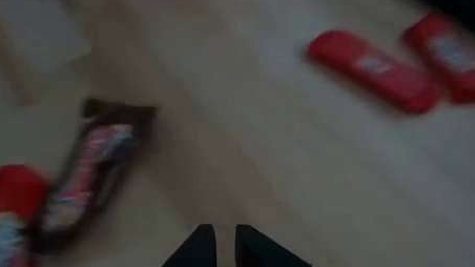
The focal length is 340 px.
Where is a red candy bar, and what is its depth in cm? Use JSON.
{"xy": [337, 47], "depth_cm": 23.6}
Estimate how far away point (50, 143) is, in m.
0.200
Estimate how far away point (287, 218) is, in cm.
18.0
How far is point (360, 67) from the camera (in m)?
0.227
